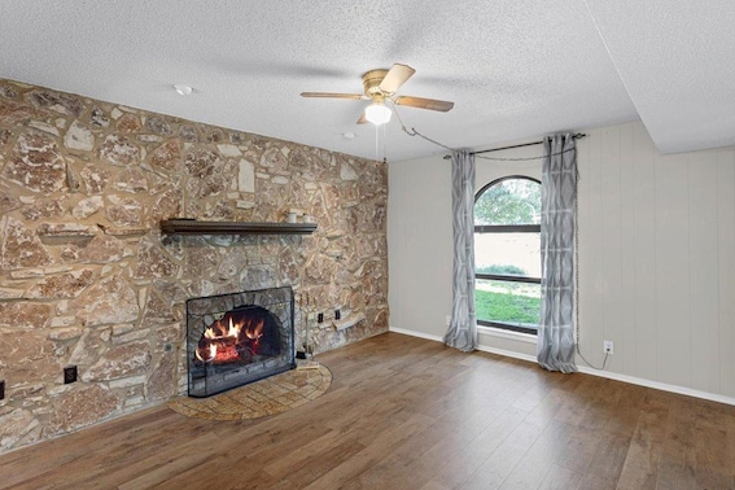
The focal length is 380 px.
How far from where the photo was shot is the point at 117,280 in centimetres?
303

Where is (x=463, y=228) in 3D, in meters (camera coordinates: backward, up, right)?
(-4.73, 0.21, 1.17)

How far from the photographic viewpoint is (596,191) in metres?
3.91

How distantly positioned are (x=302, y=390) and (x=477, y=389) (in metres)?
1.62

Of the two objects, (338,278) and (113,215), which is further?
(338,278)

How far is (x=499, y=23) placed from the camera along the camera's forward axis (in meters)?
1.91

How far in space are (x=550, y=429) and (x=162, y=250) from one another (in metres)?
3.41

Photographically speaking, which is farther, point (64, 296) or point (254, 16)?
point (64, 296)

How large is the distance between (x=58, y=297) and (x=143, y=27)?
6.61 ft

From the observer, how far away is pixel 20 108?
2569 millimetres

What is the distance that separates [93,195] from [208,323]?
145 cm

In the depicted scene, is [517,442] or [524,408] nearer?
[517,442]

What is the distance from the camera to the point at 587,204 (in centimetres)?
397

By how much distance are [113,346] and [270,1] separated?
2.79m

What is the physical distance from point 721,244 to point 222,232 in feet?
14.3

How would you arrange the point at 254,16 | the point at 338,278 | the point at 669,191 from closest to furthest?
the point at 254,16 → the point at 669,191 → the point at 338,278

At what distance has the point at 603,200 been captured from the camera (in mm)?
3881

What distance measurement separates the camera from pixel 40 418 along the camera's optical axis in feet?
8.79

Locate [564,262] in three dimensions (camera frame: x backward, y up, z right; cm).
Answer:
(-403, -18, 204)

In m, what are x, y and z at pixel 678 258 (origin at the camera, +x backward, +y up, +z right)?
(-3.54, -0.12, 2.82)

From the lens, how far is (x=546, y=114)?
3.41 metres

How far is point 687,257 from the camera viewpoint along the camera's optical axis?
138 inches

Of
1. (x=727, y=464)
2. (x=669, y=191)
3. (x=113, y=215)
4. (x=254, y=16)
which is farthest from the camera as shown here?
(x=669, y=191)
